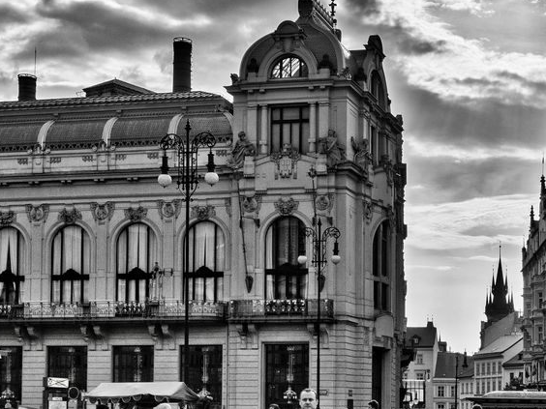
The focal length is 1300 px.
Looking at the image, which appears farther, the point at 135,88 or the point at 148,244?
the point at 135,88

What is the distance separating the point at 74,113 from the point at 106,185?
5.49m

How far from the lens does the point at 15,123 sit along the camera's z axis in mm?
68988

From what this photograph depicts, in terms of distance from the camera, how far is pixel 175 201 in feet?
212

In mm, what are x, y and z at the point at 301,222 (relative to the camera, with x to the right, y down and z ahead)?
(1384, 891, 63061)

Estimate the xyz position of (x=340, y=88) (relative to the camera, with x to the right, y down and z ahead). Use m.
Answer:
(3.24, -5.58, 62.61)

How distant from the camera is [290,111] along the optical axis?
6367 centimetres

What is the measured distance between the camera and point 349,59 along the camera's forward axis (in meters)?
65.8

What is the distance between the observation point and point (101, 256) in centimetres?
6542

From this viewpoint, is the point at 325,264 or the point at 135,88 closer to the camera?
the point at 325,264

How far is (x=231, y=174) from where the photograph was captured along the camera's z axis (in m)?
64.0

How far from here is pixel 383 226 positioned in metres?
68.2

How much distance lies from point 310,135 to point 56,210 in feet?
44.9

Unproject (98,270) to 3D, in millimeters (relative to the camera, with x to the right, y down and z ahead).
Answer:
(-8716, 3292, 65416)

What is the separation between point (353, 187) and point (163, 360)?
12595 mm

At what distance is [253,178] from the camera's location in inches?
2500

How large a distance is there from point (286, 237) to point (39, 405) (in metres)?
14.8

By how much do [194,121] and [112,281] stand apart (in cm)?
913

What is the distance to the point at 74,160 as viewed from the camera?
66347 millimetres

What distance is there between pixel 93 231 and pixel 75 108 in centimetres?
781

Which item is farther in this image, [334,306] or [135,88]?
[135,88]
